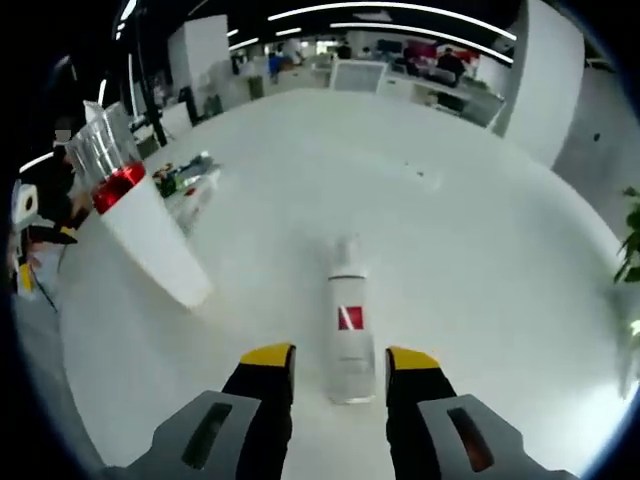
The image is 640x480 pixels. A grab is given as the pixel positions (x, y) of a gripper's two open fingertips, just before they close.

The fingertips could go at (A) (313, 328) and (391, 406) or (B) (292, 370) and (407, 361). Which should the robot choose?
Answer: B

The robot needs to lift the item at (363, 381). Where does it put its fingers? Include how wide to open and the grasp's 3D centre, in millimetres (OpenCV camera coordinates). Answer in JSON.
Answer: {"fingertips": [[312, 314], [380, 311]], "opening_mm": 49, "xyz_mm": [9, 45, 146]}

